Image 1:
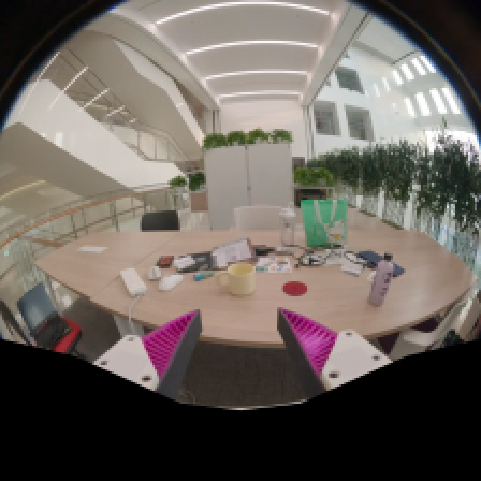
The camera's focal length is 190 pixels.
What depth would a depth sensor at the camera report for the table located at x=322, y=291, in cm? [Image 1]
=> Approx. 60.7 centimeters.
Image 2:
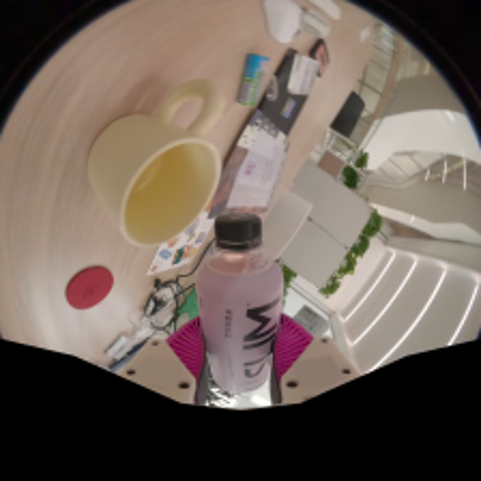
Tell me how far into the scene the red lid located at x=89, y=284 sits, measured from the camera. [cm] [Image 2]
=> Approx. 19.4 centimeters.
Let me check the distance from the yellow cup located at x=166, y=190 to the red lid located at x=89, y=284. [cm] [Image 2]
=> Approx. 18.4 centimeters.
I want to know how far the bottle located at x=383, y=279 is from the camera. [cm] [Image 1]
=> Approx. 44.2 centimeters.
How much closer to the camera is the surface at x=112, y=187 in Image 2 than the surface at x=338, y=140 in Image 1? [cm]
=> 519.6 centimeters.
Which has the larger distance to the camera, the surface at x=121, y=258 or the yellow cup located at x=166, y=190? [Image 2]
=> The surface at x=121, y=258.
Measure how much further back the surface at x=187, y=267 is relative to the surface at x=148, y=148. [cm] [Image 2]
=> Approx. 35.7 centimeters.
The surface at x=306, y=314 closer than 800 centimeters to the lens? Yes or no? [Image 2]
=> Yes.
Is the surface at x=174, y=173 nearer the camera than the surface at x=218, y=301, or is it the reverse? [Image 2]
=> The surface at x=218, y=301.
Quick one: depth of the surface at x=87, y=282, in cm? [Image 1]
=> Approx. 68.9 centimeters.
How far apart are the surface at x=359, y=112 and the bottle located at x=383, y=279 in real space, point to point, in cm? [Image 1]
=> Approx. 689.0 centimeters.
